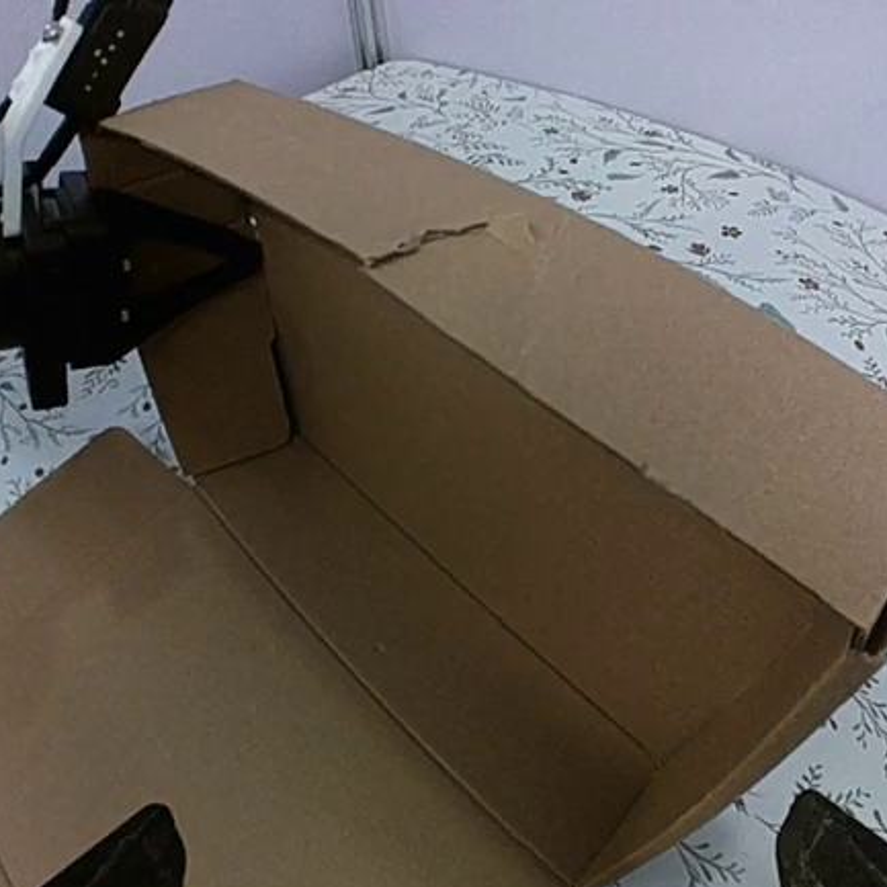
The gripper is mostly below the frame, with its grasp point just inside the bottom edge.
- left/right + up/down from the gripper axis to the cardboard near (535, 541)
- It's 2.1 cm to the right and 2.9 cm down.
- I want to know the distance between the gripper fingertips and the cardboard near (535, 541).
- 14.9 cm, roughly.
